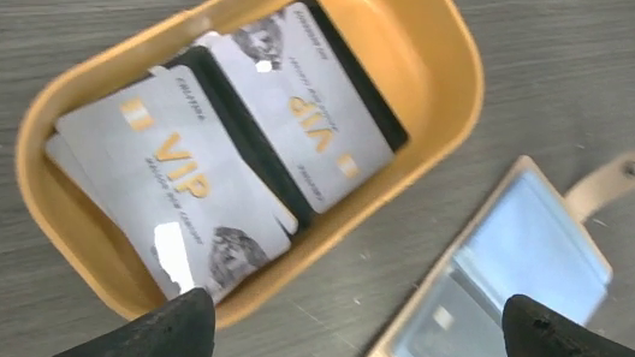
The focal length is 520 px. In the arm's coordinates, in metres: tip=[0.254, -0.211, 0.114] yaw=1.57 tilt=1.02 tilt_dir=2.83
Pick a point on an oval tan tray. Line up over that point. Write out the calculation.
Oval tan tray: at (445, 55)
Where the gripper would land: (262, 291)
Offset right in the picture ≈ 0.078 m
Offset up in the picture ≈ 0.113 m
Picture right, in the arm's axes = (cos(yaw), sin(yaw)) = (cos(1.57), sin(1.57)) = (0.001, 1.000)
Picture up, in the arm's axes = (-sin(yaw), cos(yaw)) = (-1.000, 0.001)
Move = offset right * picture right + offset up * picture up = 0.078 * (0.001, 1.000) + 0.113 * (-1.000, 0.001) = (-0.113, 0.078) m
Goal = tip + move = (0.254, -0.211) + (-0.113, 0.078) = (0.141, -0.133) m
Length of the move = sqrt((-0.113)^2 + 0.078^2) = 0.137 m
Already lined up (within 0.02 m)? 0.137 >= 0.02, so no
